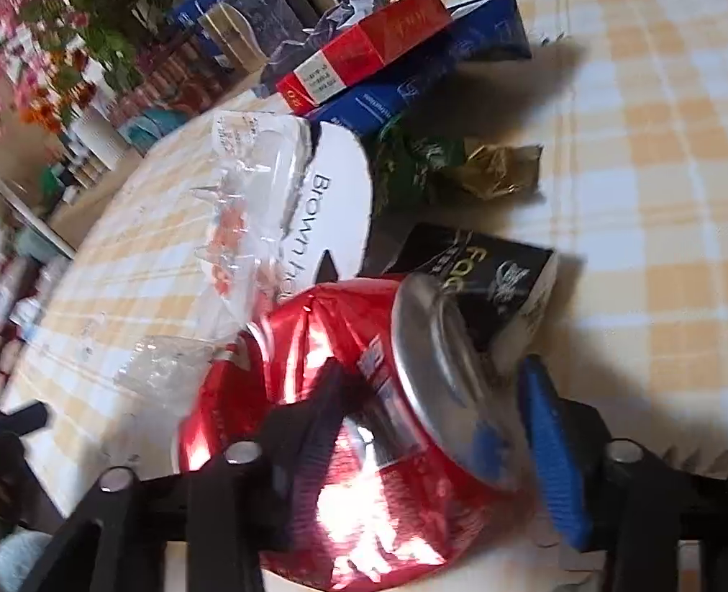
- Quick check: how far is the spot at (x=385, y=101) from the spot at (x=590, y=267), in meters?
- Around 0.114 meters.
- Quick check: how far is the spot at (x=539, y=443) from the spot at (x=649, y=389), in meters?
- Around 0.055 meters.
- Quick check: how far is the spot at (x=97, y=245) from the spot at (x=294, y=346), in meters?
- Around 0.582 meters.
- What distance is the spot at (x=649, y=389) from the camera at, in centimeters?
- Around 11.4 centimeters.
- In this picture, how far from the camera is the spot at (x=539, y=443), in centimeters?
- Around 8.9 centimeters.
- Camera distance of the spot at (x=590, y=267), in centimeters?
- Around 15.0 centimeters.
